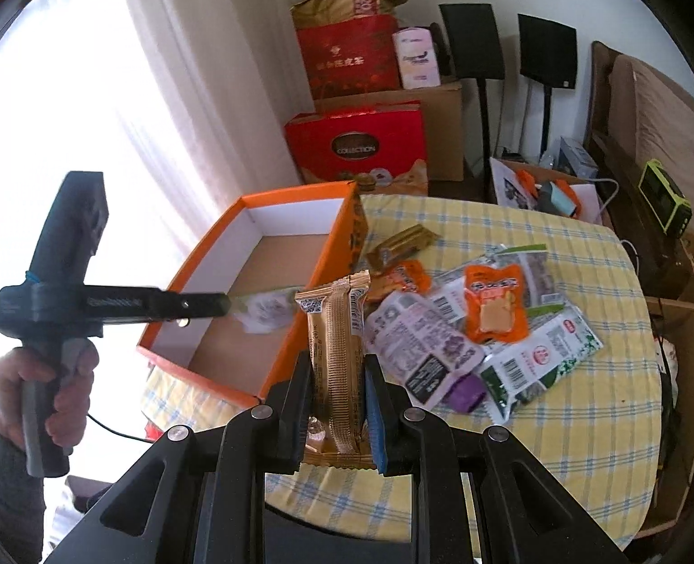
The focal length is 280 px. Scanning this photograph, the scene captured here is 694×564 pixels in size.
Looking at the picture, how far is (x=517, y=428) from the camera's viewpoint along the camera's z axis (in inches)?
6.80

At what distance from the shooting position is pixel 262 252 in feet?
1.259

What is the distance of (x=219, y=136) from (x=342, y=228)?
32.7cm

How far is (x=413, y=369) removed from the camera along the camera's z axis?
0.212 m

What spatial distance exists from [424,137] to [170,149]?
1.664 ft

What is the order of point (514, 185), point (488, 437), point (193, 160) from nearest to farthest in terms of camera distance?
point (488, 437)
point (193, 160)
point (514, 185)

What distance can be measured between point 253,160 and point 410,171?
36.5 centimetres

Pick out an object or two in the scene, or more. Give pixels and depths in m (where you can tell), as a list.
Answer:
- gold snack bar (336, 345): 0.103 m
- yellow checked tablecloth (568, 417)
- box floor (275, 263): 0.362 m
- sofa (650, 105)
- open cardboard box (677, 394)

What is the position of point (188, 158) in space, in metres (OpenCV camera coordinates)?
(-0.247, -0.196, 0.354)

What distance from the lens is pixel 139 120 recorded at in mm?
275

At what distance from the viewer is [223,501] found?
1.52 inches

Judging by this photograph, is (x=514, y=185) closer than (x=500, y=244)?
No

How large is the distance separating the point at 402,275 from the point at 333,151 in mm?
478

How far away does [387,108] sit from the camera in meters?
0.532

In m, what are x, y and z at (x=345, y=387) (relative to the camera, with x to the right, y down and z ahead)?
(0.000, 0.039, 0.098)

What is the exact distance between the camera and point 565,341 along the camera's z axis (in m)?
0.191

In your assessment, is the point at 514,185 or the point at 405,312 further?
the point at 514,185

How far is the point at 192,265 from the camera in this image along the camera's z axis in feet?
0.995
